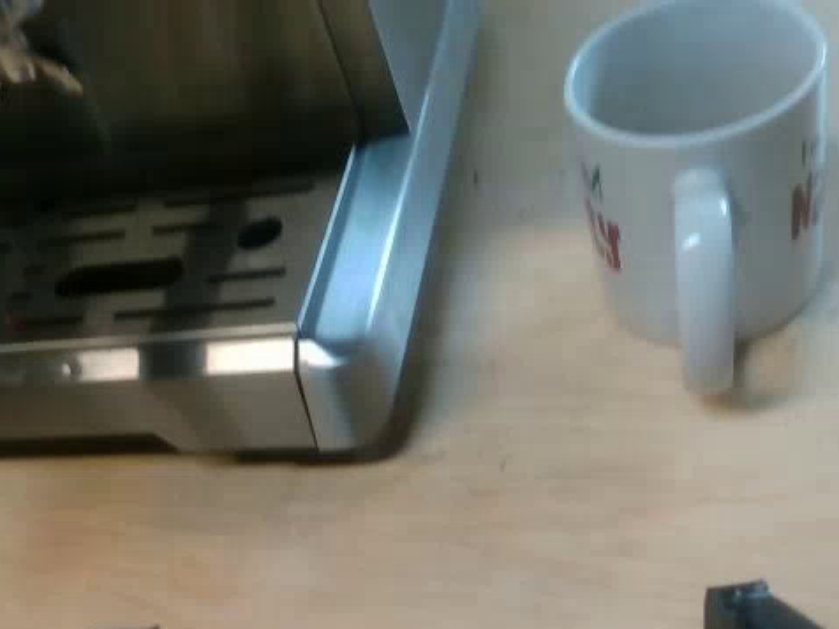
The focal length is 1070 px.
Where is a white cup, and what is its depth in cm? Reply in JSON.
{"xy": [697, 101], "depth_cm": 39.0}
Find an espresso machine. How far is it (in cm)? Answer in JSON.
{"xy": [152, 233], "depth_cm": 43.4}
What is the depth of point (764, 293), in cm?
37.5
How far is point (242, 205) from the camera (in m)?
0.429
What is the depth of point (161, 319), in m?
0.397
